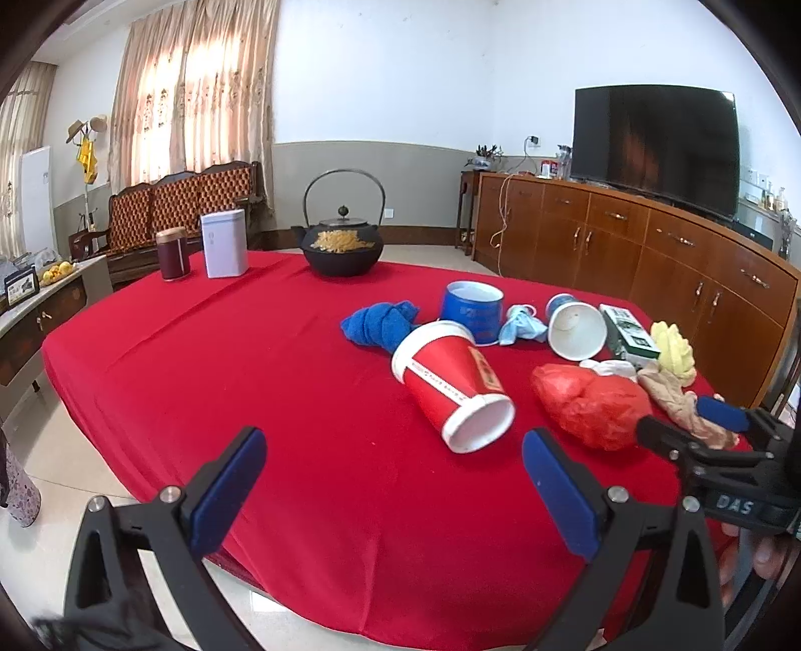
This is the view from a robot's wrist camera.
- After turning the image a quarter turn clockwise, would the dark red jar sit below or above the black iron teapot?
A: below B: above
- B
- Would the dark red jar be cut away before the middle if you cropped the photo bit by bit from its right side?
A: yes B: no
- B
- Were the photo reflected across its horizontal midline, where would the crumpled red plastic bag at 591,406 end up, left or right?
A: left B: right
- B
